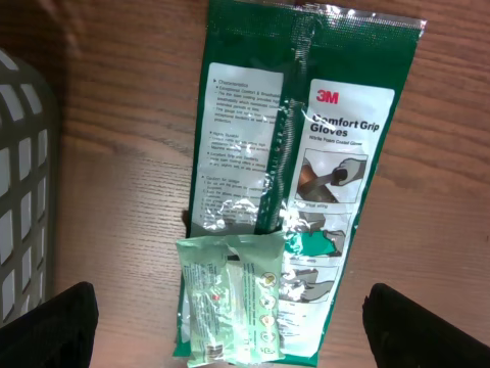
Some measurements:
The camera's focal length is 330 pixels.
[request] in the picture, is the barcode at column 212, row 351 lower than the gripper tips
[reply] Yes
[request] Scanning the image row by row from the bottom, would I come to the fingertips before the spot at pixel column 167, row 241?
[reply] Yes
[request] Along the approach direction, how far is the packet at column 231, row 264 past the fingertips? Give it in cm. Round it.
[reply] 13 centimeters
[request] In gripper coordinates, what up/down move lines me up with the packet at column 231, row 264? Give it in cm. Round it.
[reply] Down 9 centimeters
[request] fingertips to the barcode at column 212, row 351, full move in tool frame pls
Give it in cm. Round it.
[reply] Left 1 centimeter, then down 17 centimeters, then forward 12 centimeters
